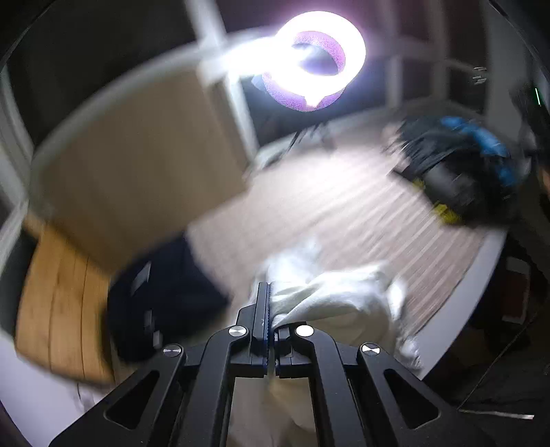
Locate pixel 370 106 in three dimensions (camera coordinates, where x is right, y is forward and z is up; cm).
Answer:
(50.6, 87.1, 65.6)

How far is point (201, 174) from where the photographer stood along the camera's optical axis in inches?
19.46

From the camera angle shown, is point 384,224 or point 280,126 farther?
point 280,126

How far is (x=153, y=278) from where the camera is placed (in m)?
0.375

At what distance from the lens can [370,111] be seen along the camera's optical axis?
0.868 meters

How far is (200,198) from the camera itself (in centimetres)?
53.9

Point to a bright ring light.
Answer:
[319, 55]

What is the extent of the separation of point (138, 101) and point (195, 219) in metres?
0.355

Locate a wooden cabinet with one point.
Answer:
[58, 303]

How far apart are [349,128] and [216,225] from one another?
0.654 meters

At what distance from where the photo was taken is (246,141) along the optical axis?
59.2cm

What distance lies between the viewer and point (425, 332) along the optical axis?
0.834ft

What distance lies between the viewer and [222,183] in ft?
1.767

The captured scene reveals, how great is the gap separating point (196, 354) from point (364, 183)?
55.4cm

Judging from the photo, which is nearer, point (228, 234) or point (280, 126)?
point (228, 234)

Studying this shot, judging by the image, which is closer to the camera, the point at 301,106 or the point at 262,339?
the point at 262,339

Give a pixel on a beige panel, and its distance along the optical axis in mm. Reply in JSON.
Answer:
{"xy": [137, 165], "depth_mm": 400}

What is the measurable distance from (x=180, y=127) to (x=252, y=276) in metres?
0.360

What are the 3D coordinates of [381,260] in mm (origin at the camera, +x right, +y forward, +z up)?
(207, 365, -53)

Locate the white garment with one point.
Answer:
[339,301]

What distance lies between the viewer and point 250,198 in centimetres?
56.1

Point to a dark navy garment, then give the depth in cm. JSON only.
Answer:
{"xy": [161, 299], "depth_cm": 33.3}

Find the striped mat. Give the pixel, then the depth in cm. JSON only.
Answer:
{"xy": [343, 206], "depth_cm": 47.5}
